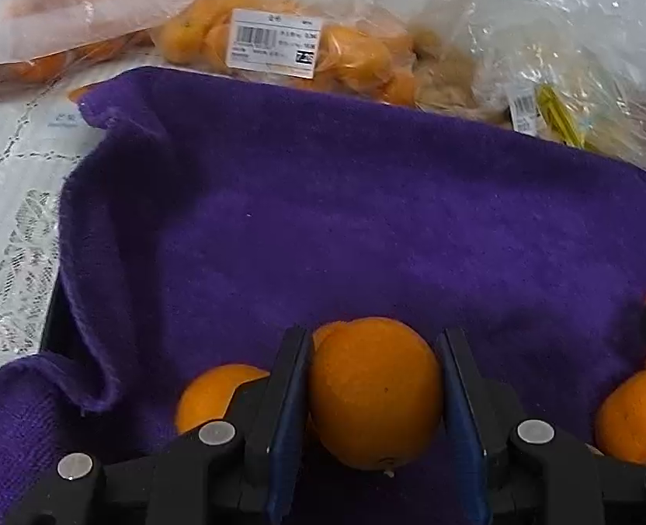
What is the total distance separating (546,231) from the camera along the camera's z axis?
0.246 m

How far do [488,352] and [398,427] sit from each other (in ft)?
0.331

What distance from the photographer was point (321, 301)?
18.1cm

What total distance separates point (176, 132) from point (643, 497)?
0.671 feet

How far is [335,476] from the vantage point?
13.7cm

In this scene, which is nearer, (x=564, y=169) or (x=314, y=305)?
(x=314, y=305)

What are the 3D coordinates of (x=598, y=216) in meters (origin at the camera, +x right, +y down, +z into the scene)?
(0.174, -0.027, 0.265)

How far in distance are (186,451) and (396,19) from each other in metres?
0.258

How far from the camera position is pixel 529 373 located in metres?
0.180

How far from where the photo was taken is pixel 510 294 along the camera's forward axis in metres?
0.207

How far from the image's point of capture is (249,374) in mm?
124

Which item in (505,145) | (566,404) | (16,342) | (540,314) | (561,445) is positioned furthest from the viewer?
(505,145)

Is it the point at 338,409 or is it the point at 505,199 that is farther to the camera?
the point at 505,199

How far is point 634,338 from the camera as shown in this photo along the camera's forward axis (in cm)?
20.7

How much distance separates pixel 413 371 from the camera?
3.93 inches

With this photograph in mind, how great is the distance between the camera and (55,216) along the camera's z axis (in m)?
0.177

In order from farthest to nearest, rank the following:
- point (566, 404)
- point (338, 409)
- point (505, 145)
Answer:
point (505, 145) > point (566, 404) > point (338, 409)

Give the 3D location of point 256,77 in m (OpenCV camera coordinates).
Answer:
(-0.041, -0.108, 0.266)

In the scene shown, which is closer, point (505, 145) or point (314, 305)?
point (314, 305)

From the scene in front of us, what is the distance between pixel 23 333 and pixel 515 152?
0.252 meters

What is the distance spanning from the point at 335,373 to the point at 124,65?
0.244 meters

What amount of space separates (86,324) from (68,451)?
35 millimetres

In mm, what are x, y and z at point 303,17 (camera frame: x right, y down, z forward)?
(-14, -143, 254)
